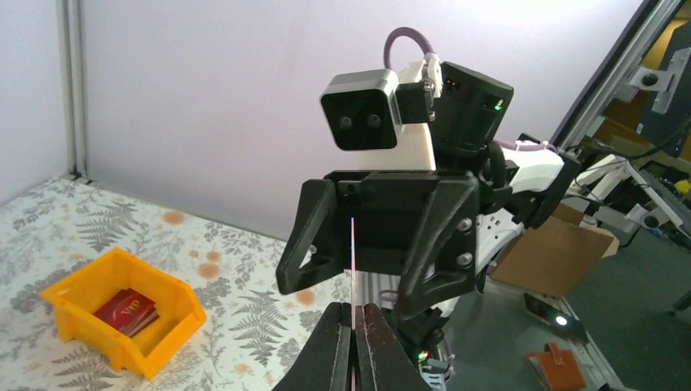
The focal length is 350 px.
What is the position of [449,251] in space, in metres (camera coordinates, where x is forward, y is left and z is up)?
(0.201, -0.058, -0.032)

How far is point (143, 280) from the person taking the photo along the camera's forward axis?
561 mm

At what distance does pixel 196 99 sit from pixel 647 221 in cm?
100.7

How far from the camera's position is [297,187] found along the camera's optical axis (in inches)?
33.25

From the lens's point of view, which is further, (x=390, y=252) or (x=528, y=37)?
(x=528, y=37)

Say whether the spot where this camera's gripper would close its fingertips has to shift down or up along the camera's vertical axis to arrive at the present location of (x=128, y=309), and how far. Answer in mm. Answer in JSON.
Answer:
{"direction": "down", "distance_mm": 143}

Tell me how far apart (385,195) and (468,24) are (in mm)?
582

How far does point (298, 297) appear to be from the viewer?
70.0cm

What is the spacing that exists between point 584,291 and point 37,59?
10.354 feet

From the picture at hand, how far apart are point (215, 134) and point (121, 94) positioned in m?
0.206

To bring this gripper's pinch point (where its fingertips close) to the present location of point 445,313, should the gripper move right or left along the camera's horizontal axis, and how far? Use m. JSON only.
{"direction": "right", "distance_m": 0.155}

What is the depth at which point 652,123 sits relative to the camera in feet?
2.335

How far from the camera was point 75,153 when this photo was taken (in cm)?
79.1

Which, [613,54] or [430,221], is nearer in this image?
[430,221]

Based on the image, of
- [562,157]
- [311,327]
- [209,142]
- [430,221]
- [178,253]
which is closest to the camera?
[430,221]

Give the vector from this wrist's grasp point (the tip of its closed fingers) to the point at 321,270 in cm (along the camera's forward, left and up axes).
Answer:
(12.1, 1.7, -1.2)

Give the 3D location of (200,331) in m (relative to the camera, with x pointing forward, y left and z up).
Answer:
(0.572, 0.238, -0.223)

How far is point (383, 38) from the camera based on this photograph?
679 mm

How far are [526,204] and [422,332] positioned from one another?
255mm

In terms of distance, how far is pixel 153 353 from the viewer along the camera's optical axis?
473mm

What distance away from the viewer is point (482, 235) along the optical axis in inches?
21.41

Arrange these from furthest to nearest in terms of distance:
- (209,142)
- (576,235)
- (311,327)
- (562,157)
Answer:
1. (576,235)
2. (209,142)
3. (311,327)
4. (562,157)

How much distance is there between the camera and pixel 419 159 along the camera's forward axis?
223 mm

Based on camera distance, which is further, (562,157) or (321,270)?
(562,157)

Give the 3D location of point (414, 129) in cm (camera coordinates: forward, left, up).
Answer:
(21.2, -4.1, 3.9)

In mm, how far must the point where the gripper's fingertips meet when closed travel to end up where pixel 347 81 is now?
153

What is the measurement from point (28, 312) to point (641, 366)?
279.2cm
